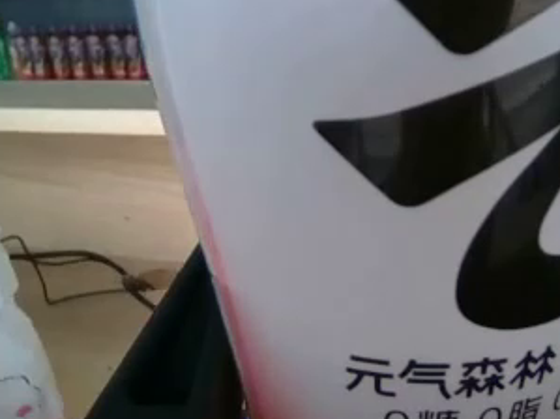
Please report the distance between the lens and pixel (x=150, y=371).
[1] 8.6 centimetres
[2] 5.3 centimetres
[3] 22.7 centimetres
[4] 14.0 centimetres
1
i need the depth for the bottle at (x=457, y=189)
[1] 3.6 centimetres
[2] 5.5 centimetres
2
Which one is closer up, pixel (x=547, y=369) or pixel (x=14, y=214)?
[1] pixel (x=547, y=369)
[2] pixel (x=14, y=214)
1
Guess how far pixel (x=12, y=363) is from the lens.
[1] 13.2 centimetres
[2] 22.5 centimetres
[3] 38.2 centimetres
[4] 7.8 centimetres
3
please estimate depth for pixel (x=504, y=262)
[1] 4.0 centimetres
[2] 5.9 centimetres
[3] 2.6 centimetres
2
